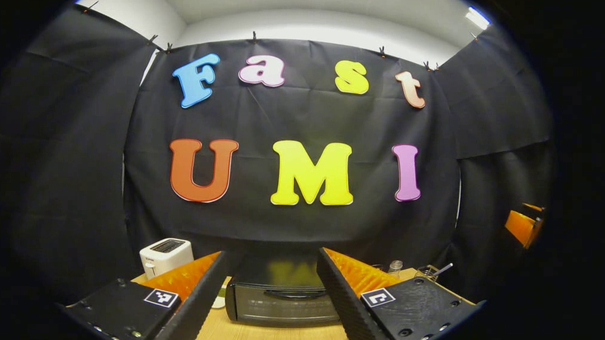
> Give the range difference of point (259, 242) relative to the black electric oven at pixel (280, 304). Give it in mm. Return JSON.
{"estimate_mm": 359}
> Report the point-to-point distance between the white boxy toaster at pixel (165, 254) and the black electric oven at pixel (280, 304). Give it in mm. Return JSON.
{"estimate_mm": 374}
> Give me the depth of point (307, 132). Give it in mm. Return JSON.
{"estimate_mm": 773}
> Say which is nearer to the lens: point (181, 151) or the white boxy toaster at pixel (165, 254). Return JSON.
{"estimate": "white boxy toaster at pixel (165, 254)"}
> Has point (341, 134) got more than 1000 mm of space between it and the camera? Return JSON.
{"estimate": false}
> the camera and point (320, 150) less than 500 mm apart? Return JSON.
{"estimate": false}
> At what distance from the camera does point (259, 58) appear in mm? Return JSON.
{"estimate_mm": 762}
